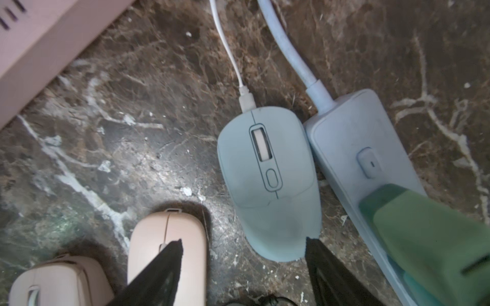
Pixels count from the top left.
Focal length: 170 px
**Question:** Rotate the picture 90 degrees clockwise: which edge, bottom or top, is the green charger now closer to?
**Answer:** bottom

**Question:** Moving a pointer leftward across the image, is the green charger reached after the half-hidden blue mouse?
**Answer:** no

